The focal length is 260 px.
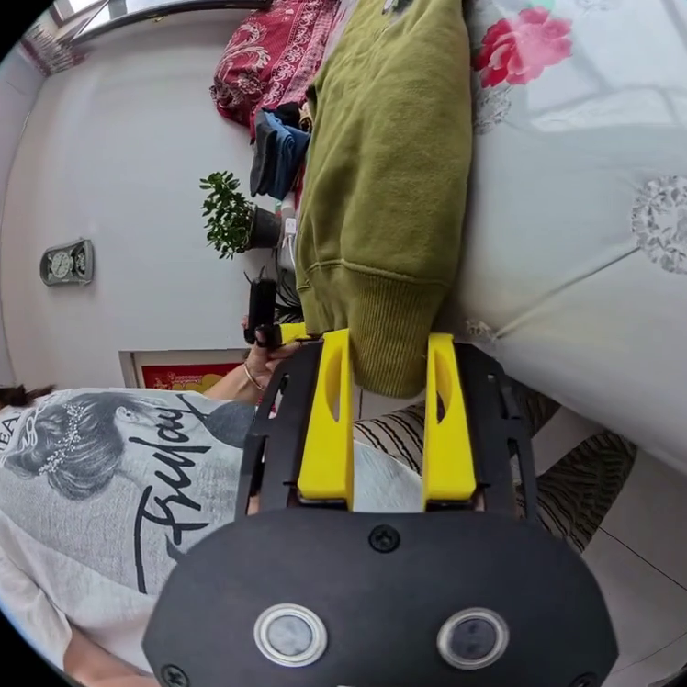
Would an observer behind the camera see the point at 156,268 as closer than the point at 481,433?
No

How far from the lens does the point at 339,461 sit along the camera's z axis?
67mm

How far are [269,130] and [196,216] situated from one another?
89.9 cm

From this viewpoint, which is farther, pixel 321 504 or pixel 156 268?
pixel 156 268

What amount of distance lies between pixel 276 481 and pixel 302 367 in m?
0.045

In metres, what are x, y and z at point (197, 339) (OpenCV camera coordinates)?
(-0.875, -0.021, 1.408)

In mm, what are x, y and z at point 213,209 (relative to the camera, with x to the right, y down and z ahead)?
(-574, -564, 951)

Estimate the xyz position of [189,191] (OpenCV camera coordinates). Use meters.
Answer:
(-0.880, -0.826, 1.150)

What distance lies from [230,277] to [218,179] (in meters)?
0.602

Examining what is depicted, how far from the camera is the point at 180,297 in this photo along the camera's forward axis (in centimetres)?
131.0

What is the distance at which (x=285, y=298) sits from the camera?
1348mm

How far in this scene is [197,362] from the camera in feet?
5.161

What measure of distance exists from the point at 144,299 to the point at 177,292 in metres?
0.219

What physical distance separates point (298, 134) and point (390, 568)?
2.834 ft

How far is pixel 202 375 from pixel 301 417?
1.823 m

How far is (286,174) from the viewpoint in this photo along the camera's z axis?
2.247 ft

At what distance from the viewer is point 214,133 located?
1.078 meters

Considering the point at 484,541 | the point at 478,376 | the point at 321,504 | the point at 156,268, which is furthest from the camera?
the point at 156,268

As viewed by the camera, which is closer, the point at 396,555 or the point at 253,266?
the point at 396,555

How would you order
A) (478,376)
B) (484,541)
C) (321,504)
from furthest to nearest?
1. (478,376)
2. (321,504)
3. (484,541)

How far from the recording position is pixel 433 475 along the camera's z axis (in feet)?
0.197

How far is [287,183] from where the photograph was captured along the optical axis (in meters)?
0.714

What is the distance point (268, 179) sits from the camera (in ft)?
2.264
